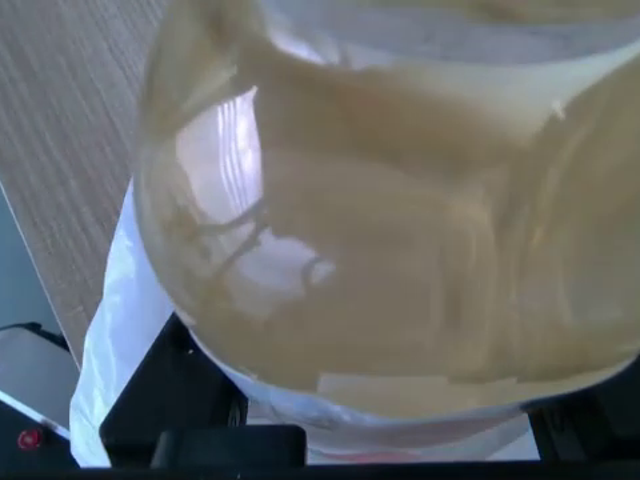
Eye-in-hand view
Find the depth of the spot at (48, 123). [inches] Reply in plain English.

The camera is separated from the spot at (48, 123) by 9.6 in.

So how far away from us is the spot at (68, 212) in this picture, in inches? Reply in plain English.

The camera is separated from the spot at (68, 212) by 9.0 in.

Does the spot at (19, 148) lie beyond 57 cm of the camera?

No.

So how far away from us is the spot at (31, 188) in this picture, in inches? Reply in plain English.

The spot at (31, 188) sits 9.1 in from the camera.

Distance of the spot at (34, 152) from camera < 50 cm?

Yes.

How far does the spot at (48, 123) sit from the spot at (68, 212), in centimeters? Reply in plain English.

Going straight from the spot at (68, 212) to the spot at (48, 123) covers 5.6 cm.

